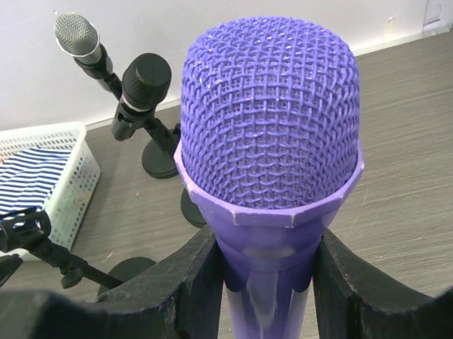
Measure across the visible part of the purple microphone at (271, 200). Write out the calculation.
Actual span ≈ 3.8 cm
Edge pixels: (191, 200), (344, 200)
Span in pixels = 344 − 191 = 153 px
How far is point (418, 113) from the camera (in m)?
0.583
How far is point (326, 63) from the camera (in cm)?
7.8
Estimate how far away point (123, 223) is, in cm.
62.6
